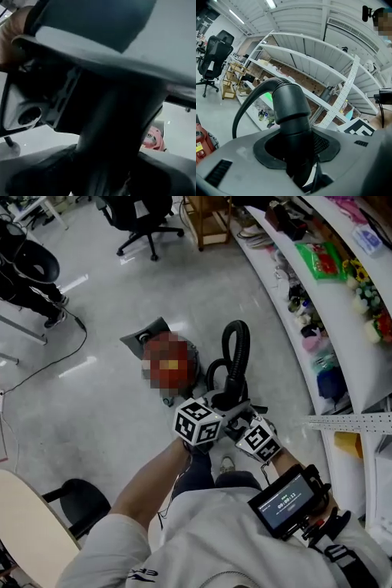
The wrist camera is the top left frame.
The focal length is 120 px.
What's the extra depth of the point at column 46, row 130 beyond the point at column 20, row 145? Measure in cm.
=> 22
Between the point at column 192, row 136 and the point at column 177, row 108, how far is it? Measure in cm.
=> 52
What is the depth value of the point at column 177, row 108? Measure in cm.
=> 141
